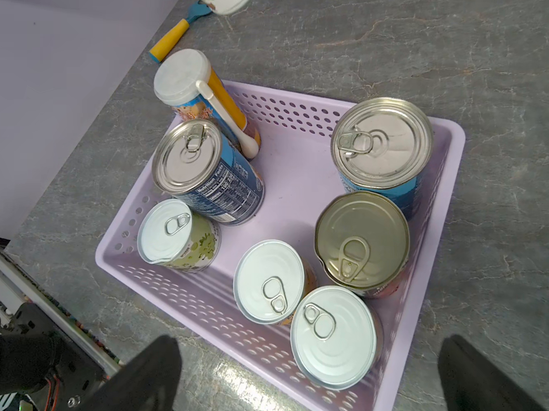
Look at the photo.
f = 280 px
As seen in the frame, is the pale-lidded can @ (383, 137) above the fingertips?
yes

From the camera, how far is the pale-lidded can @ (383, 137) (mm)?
238 millimetres

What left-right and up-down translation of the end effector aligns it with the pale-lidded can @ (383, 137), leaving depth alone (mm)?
64 millimetres to the right / 23 millimetres up

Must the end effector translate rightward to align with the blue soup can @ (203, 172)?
no

